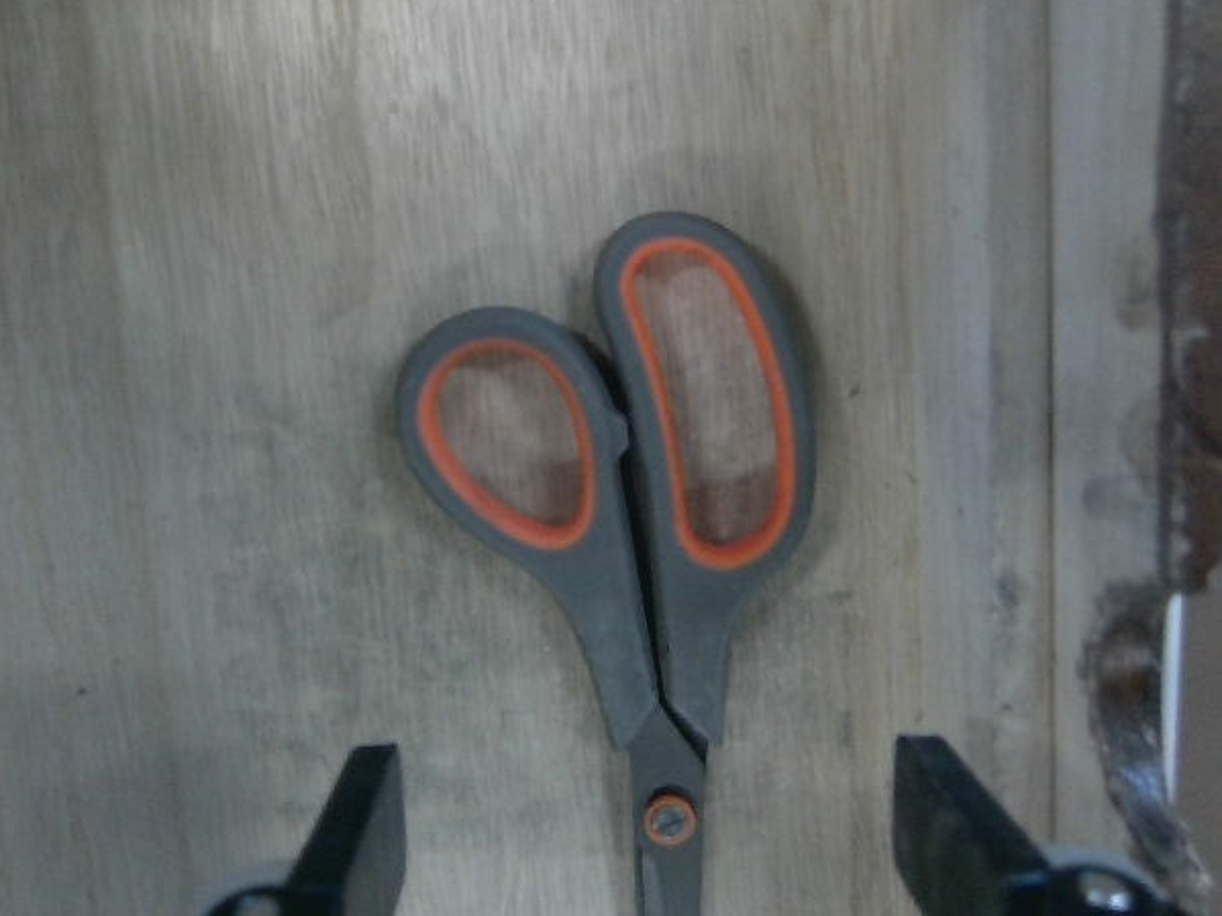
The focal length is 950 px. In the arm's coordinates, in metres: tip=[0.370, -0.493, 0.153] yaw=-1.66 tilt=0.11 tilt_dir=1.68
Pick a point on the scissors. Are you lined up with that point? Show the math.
Scissors: at (641, 611)
Where the gripper would land: (649, 700)
Offset right in the picture ≈ -0.001 m
Offset up in the picture ≈ 0.019 m
Picture right, in the arm's axes = (cos(yaw), sin(yaw)) = (cos(-1.66), sin(-1.66)) = (-0.089, -0.996)
Picture up, in the arm's axes = (-sin(yaw), cos(yaw)) = (0.996, -0.089)
Move = offset right × picture right + offset up × picture up = -0.001 × (-0.089, -0.996) + 0.019 × (0.996, -0.089) = (0.019, -0.001) m
Goal = tip + move = (0.370, -0.493) + (0.019, -0.001) = (0.389, -0.494) m
Distance to move = √(0.019² + (-0.001)²) = 0.019 m
Lined up (within 0.02 m)? 0.019 < 0.02, so yes
